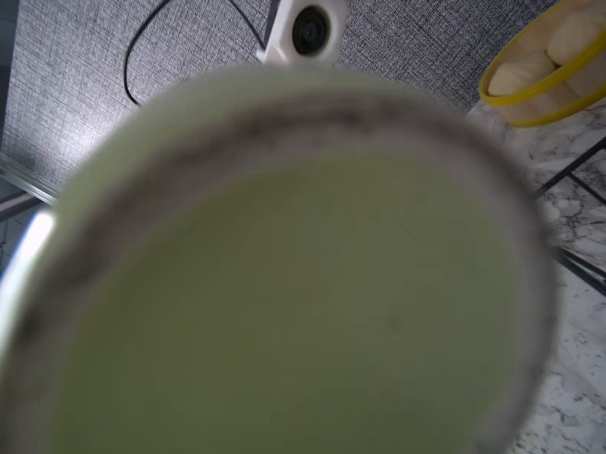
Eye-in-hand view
Input: Tell me if pixel <531, 40> is beyond 21 cm from the camera. Write 1 for yes and 0 for no.
Output: 1
Input: Tell me if pixel <509, 60> is beyond 30 cm from the camera. Write 1 for yes and 0 for no.
Output: 1
Input: Tell me if pixel <423, 24> is beyond 35 cm from the camera. Write 1 for yes and 0 for no.
Output: 1
